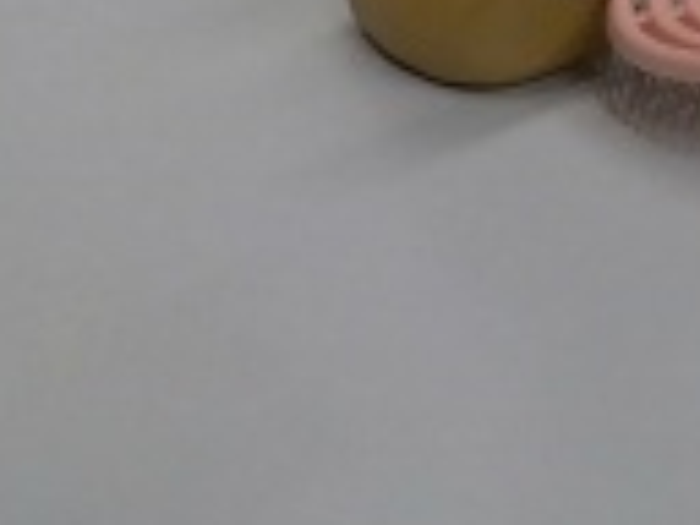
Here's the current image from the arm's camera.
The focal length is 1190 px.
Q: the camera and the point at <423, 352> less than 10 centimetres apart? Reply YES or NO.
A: NO
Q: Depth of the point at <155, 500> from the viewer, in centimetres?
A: 20.5 centimetres
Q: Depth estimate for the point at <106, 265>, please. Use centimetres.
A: 26.0 centimetres
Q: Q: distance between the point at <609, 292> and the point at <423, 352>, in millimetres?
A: 49 millimetres
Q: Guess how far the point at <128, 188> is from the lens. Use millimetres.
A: 284 millimetres
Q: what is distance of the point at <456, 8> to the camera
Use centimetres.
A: 31.8 centimetres
